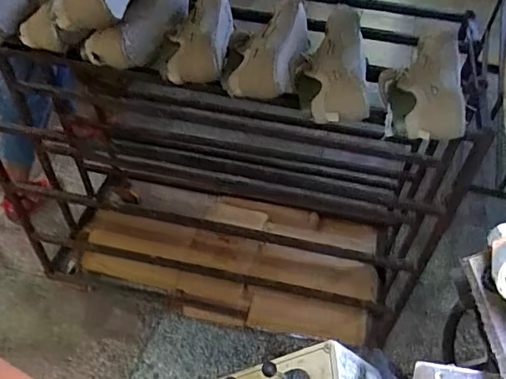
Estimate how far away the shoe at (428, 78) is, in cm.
87.2
